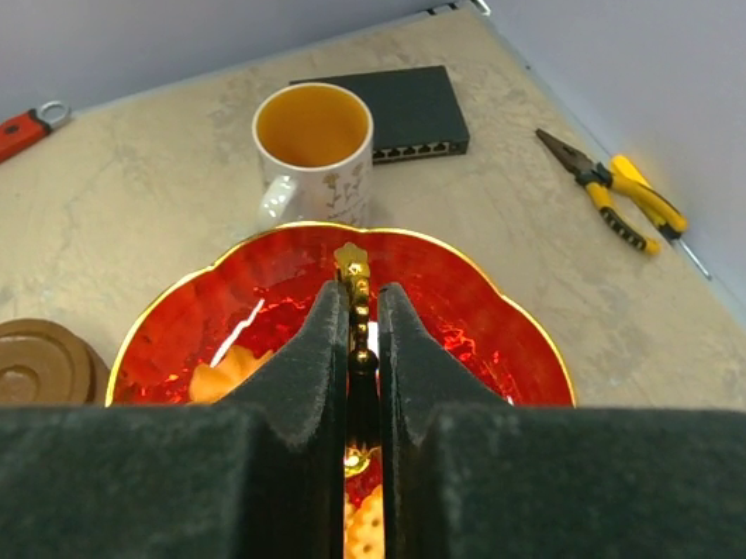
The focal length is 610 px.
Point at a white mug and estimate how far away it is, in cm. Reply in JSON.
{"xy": [313, 121], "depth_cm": 48.3}
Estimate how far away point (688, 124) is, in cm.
51.9
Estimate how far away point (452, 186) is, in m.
0.567
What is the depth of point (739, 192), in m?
0.494
